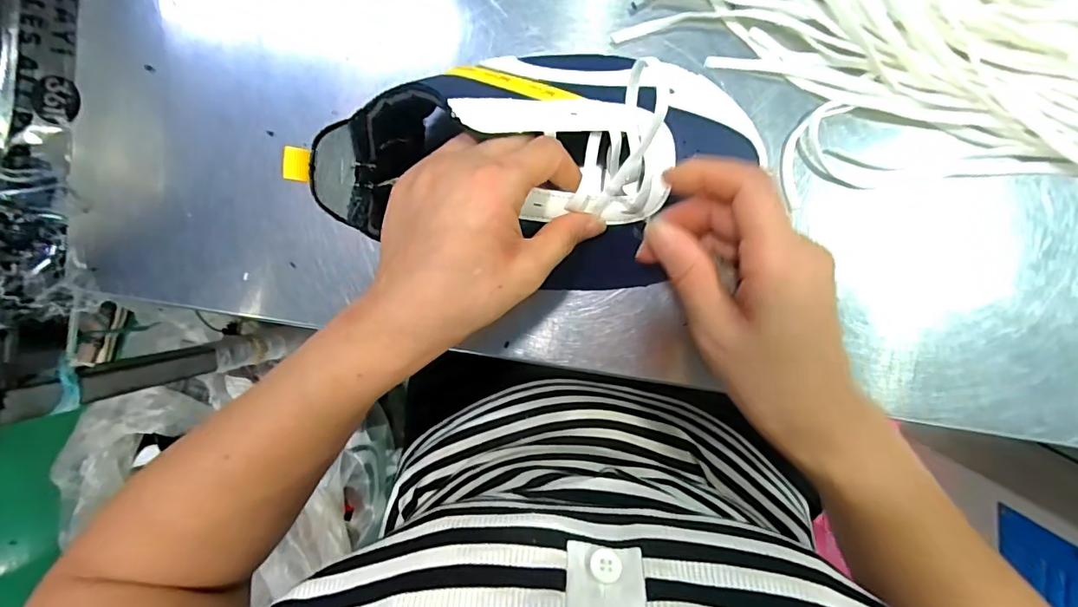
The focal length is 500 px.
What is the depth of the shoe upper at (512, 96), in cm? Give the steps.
Edges: (283, 162), (766, 162)
True span ≈ 27.8 cm
Span in the image = 766 − 283 = 483 px
Depth = focal length × true span ÷ span in the image = 500 × 27.8 ÷ 483 = 28.8 cm
